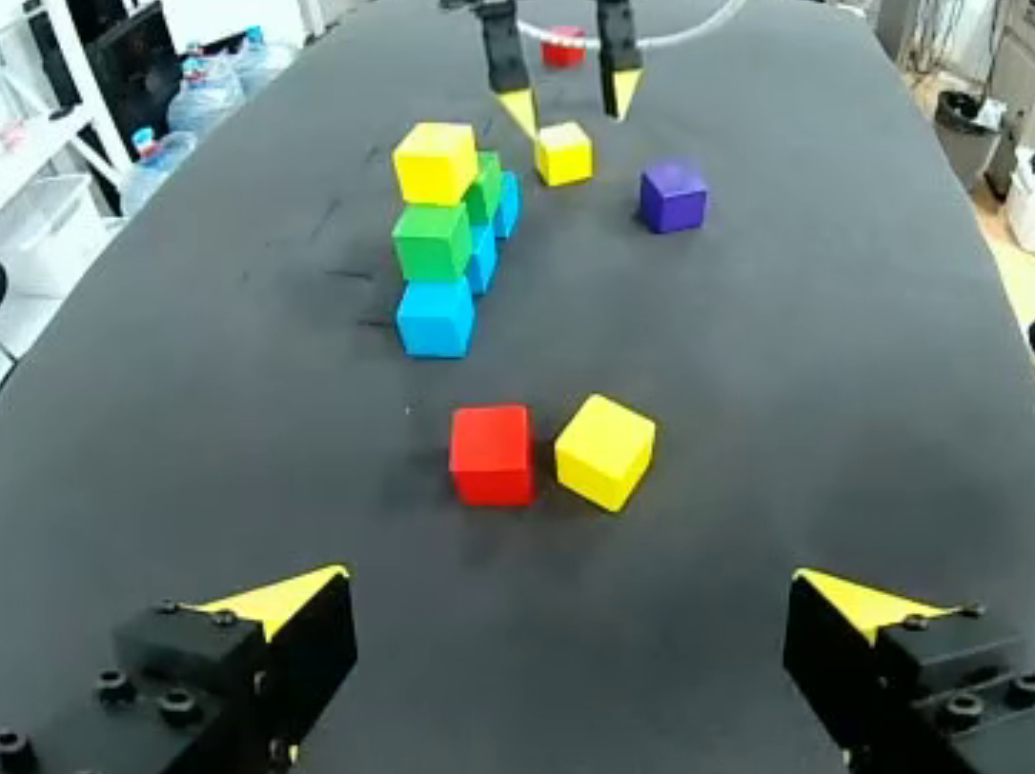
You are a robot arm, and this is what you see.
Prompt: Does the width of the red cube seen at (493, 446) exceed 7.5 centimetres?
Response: No

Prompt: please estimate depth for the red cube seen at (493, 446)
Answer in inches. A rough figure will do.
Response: 9 inches or so.

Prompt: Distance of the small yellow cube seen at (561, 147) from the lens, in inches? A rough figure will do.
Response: 15 inches.

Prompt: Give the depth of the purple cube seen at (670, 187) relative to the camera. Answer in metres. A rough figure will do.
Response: About 0.34 metres.

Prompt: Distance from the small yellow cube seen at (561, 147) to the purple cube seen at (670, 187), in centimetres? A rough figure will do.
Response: I'd say 8 centimetres.

